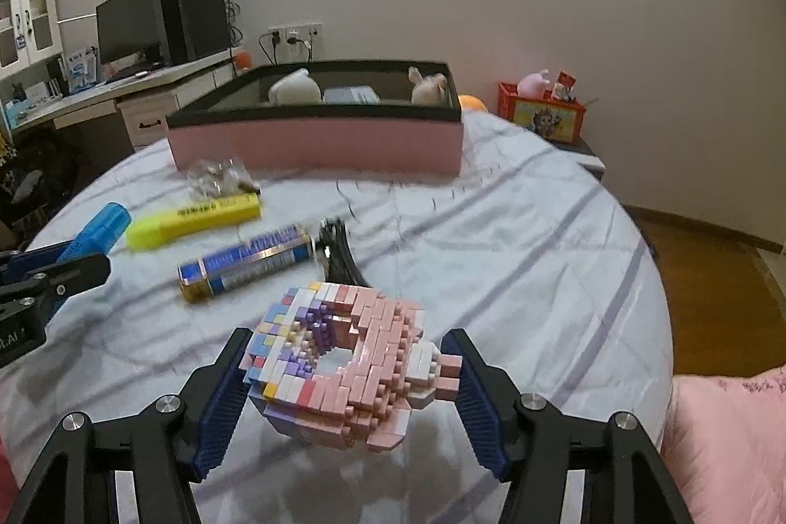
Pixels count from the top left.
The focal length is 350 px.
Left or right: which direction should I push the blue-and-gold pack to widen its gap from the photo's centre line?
Left
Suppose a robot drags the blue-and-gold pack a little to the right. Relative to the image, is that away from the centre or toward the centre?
Toward the centre
